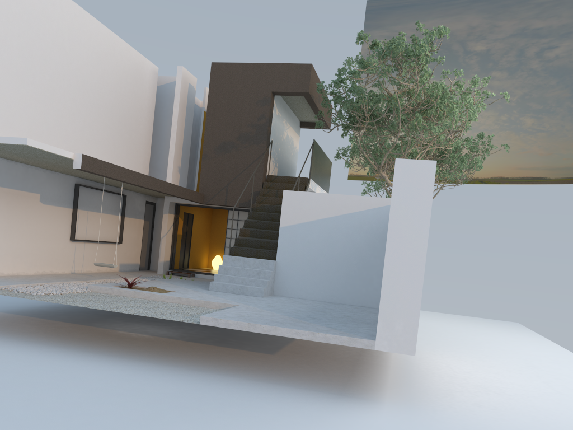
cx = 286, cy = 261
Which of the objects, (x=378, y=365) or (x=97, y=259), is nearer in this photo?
(x=378, y=365)

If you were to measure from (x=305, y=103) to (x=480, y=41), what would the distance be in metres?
12.6

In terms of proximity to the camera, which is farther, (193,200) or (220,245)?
(220,245)

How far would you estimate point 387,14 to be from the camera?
24022mm

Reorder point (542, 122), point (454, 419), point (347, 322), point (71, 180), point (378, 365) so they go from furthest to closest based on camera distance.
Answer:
point (542, 122) → point (71, 180) → point (378, 365) → point (347, 322) → point (454, 419)

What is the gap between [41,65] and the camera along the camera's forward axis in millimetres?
9753

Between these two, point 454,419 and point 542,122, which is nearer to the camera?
point 454,419

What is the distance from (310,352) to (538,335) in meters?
9.05

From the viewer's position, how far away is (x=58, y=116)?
408 inches

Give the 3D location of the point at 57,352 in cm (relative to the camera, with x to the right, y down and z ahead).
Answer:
(-319, 127, 689)

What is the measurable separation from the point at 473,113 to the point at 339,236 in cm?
373

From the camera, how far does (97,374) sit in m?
6.03

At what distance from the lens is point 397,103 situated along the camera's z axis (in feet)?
34.9

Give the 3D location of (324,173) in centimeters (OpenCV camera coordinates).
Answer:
(114, -267, 1491)

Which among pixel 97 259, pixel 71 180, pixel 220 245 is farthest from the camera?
pixel 220 245

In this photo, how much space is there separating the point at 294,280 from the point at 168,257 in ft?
16.7

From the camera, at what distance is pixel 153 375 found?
6229mm

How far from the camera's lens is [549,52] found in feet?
67.0

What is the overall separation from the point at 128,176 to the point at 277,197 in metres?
3.87

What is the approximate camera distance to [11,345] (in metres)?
7.02

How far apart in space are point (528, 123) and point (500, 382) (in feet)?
54.3

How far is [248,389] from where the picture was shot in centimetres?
605

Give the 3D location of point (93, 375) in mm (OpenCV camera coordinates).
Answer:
(-2337, 1377, 5988)
